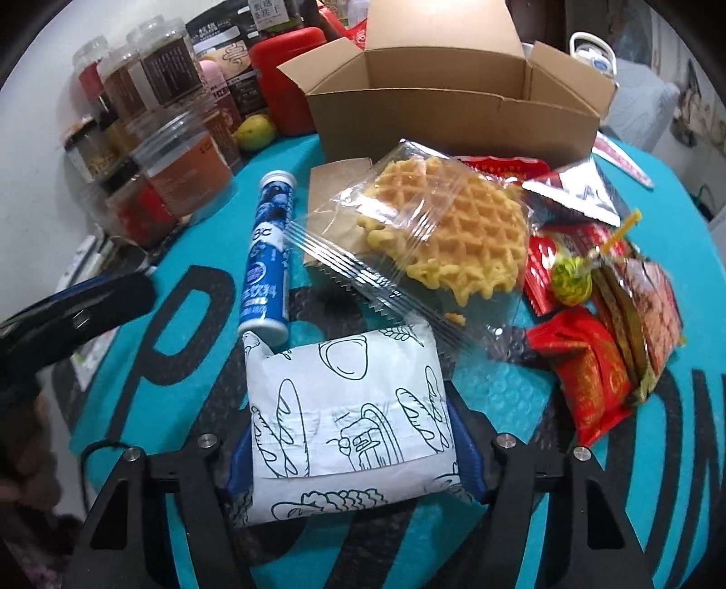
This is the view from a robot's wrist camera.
### Depth estimate for point column 171, row 162, please.
18.9 cm

### What's the camera's distance to point column 561, row 253?
13.6 cm

### What's the distance to point column 138, row 350 from the camera position?
17.1 cm

### Give me the depth of point column 421, row 366.
9.7 cm

### Depth of point column 384, row 258 from the viewer?
12.1 cm

### Point column 206, row 116 or point column 586, row 230: which one is farther away from the camera?
point column 206, row 116

### Point column 206, row 116 to point column 586, row 230, how far?
37.5 cm

